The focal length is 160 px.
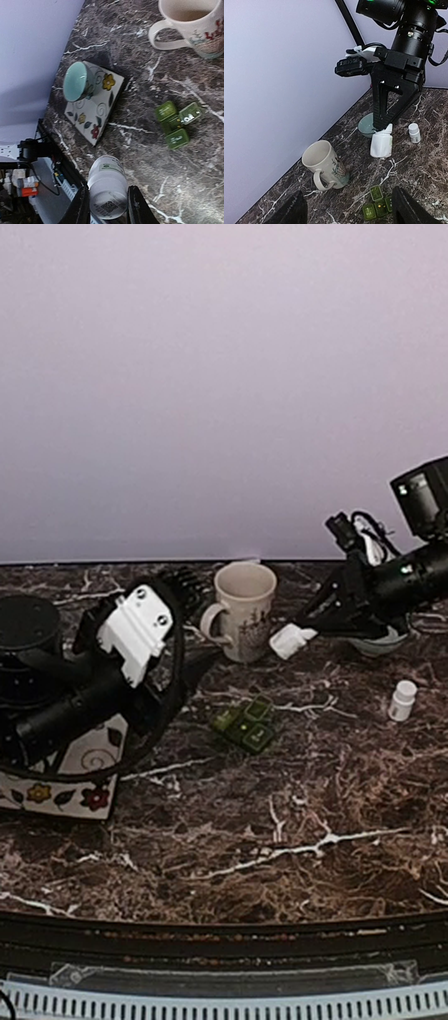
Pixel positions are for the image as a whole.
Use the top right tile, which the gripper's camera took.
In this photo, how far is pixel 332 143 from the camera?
0.646 meters

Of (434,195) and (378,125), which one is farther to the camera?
(434,195)

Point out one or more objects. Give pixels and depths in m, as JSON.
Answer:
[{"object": "pill box", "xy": [380, 205], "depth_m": 0.329}, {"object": "teal dish", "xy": [368, 126], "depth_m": 0.563}]

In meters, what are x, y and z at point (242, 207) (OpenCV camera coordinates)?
(-0.414, 0.410, 0.531)

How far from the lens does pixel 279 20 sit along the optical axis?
56.0 cm

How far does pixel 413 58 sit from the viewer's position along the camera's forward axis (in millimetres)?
161

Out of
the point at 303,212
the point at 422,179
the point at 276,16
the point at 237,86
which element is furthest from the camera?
the point at 276,16

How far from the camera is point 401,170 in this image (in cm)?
39.5

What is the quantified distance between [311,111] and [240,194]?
18.95 inches

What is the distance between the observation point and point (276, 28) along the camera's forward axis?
1.838 ft

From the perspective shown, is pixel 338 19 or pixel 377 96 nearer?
pixel 377 96

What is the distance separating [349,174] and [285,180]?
281mm

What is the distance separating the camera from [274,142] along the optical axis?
61.2cm

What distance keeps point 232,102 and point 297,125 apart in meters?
0.286

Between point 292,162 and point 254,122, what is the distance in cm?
24.3

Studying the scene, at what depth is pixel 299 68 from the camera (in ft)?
2.119

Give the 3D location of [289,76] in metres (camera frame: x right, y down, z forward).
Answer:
(-0.190, -0.143, 0.626)

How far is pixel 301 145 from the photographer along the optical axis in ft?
2.251
